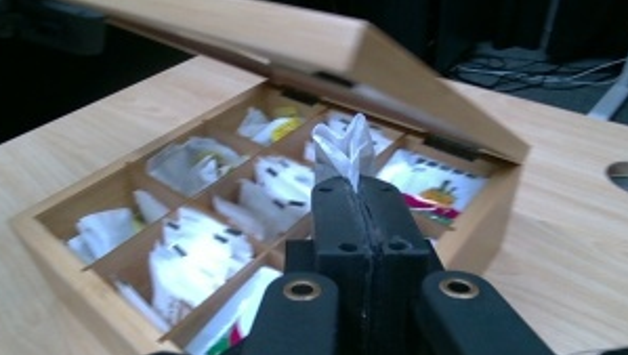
Out of the white tea bag at (341, 148) and pixel (595, 1), which is closer in?
white tea bag at (341, 148)
Which one is closer to the lens, pixel (597, 26) or pixel (45, 137), in this image?
pixel (45, 137)
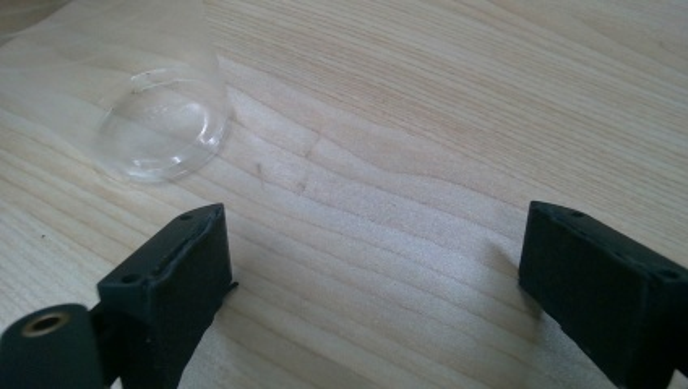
Out of pixel (395, 114) and pixel (494, 363), which is closer in?
pixel (494, 363)
Which one is closer to the lens, pixel (312, 209) or pixel (80, 31), in this image?
pixel (312, 209)
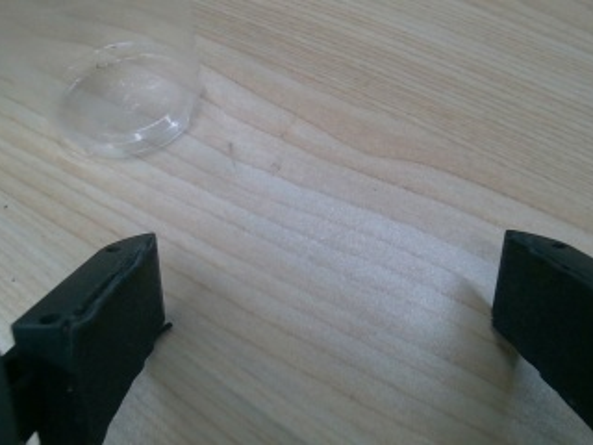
Out of the cup at (128, 84) and pixel (499, 317), which is closer in?
pixel (499, 317)
Which one is closer to the lens, pixel (319, 256) or pixel (139, 236), in this image?
pixel (139, 236)
